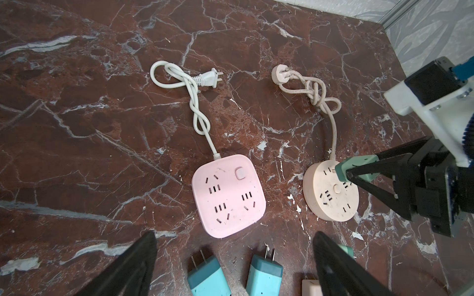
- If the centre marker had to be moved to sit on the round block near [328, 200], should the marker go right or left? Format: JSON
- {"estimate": "right"}
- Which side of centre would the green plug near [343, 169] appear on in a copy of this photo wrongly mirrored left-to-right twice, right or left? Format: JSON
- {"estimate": "right"}
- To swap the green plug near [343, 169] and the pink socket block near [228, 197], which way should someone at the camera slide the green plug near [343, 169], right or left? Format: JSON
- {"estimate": "left"}
